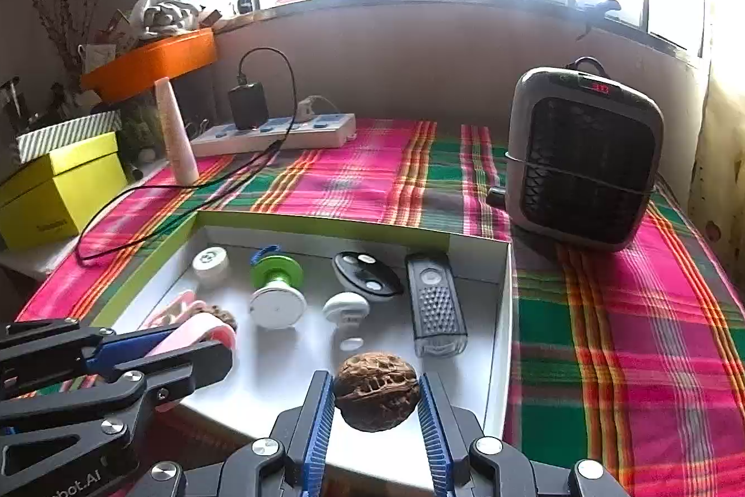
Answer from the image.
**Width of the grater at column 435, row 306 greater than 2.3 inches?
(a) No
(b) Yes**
a

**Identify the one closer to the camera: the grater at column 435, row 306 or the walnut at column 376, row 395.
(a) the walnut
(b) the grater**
a

